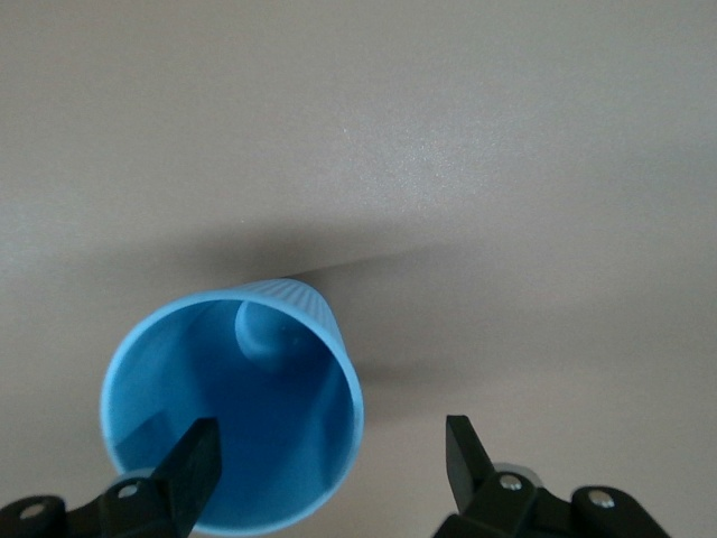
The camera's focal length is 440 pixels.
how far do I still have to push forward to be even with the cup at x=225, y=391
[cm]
4.8 cm

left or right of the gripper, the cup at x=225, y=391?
left

